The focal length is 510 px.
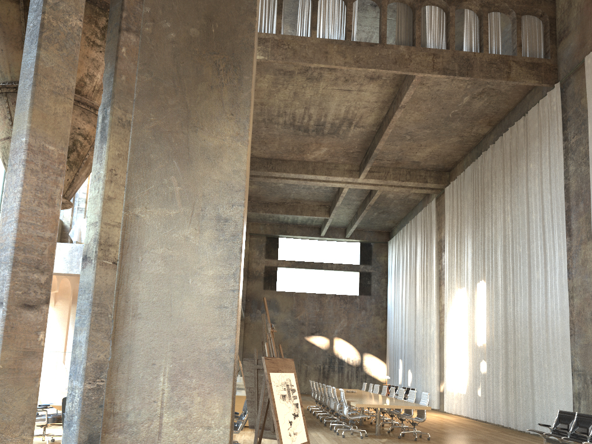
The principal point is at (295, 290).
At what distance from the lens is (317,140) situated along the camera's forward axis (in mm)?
17843

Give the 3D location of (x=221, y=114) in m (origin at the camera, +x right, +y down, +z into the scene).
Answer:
(-0.70, -1.66, 4.80)

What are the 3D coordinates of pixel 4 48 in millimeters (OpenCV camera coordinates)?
(-3714, -3079, 6469)

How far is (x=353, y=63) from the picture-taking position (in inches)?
491

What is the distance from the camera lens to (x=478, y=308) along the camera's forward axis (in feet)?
53.7

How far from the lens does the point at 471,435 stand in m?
12.4

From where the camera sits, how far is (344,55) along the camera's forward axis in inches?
492

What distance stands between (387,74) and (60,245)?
9428mm

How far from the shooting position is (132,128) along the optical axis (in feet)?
15.4

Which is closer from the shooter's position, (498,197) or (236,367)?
(236,367)

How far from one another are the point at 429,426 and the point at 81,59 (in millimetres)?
11963

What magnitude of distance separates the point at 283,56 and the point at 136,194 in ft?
30.2

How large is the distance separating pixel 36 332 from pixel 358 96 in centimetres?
1314

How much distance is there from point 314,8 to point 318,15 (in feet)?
1.14

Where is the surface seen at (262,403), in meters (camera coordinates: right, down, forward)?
(-0.42, 1.42, 6.39)

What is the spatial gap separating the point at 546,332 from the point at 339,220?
16200 millimetres

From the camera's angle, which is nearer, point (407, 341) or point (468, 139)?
point (468, 139)

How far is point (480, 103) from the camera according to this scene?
14.9m

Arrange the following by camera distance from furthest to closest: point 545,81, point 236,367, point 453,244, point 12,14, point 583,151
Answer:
point 453,244 > point 545,81 > point 583,151 > point 12,14 > point 236,367

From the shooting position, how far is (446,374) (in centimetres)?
1888

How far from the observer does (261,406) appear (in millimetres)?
6383

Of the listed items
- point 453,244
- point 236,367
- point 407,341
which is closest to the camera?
point 236,367

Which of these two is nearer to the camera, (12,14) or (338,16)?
(12,14)
